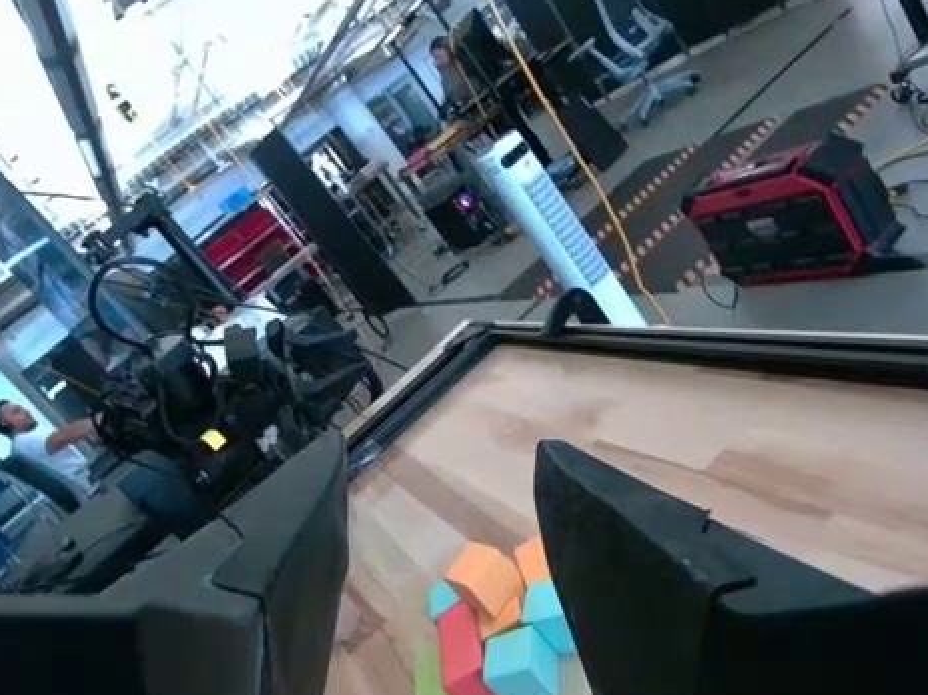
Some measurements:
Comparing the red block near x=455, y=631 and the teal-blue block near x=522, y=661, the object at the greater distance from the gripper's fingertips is the red block.
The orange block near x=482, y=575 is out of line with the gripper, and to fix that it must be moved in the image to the left.
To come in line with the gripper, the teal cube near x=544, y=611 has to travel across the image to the left.
